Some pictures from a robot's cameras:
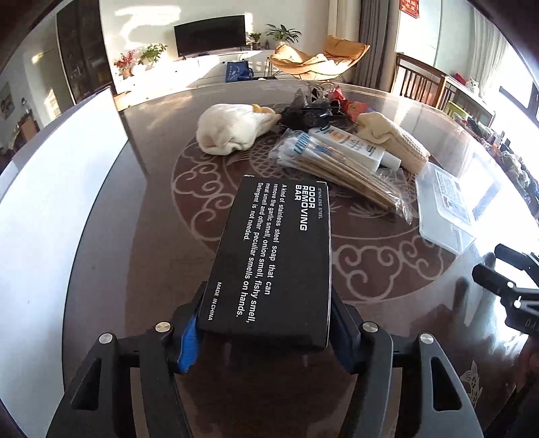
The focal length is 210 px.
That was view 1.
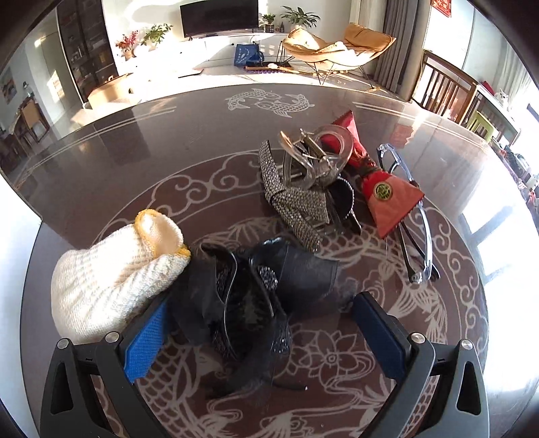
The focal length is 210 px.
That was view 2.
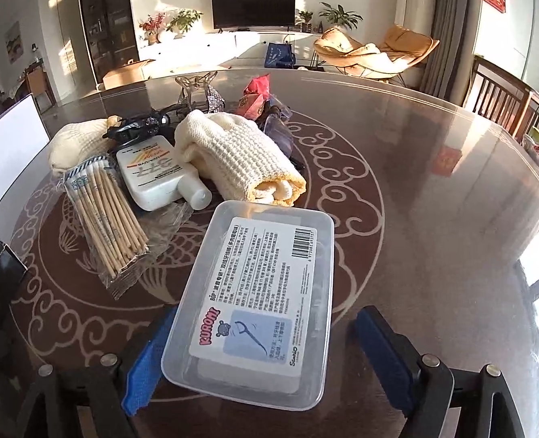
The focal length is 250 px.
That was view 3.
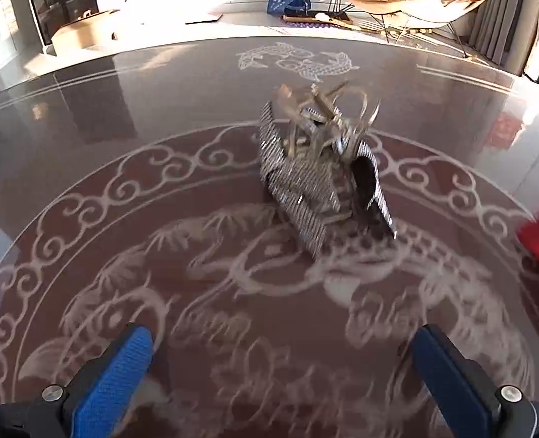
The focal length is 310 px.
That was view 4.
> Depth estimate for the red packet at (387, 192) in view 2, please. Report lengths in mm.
121 millimeters
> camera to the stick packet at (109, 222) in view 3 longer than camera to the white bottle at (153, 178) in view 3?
nope
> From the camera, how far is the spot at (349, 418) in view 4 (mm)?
94 millimeters
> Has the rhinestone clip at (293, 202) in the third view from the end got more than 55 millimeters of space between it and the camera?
yep
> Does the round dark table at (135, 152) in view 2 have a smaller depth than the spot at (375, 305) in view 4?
nope
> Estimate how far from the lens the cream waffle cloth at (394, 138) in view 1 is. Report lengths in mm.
173 millimeters
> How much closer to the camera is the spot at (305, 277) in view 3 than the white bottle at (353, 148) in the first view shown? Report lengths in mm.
91 millimeters
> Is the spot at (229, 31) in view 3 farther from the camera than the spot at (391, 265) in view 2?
yep
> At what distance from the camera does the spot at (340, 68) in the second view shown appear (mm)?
1109 millimeters
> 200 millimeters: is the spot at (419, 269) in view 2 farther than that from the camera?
nope
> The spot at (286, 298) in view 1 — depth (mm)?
85 millimeters
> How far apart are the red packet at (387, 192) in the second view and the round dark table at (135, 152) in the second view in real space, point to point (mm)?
242 millimeters
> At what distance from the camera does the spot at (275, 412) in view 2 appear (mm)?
80 millimeters
